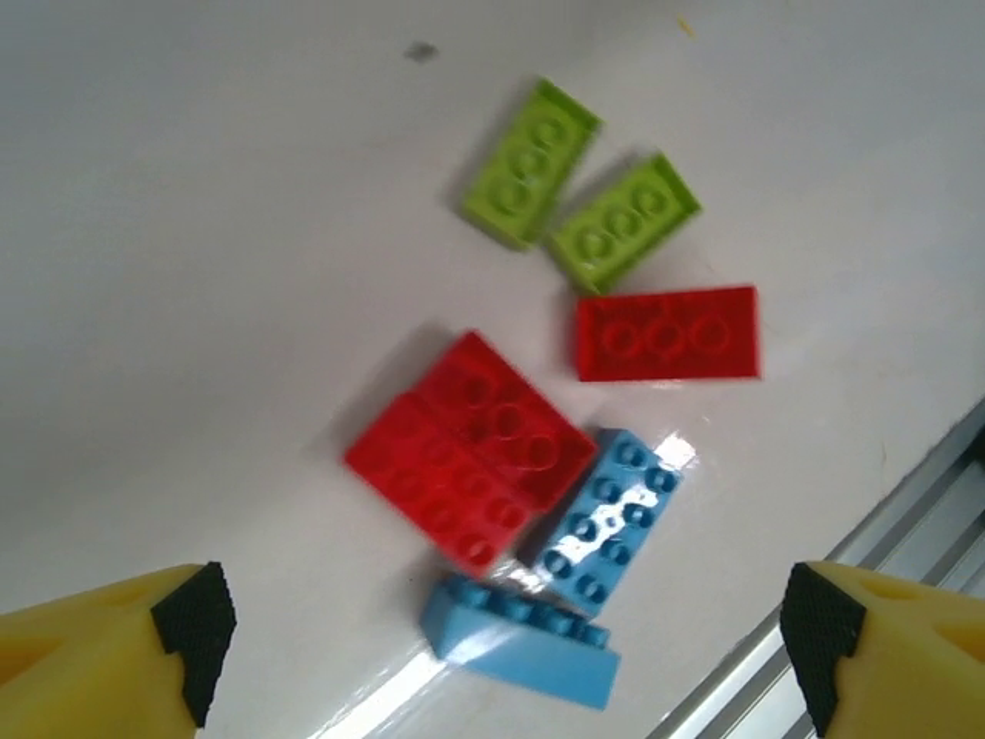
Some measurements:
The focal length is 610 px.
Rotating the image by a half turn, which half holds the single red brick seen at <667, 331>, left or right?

left

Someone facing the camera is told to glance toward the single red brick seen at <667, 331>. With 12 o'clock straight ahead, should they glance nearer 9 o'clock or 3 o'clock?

9 o'clock

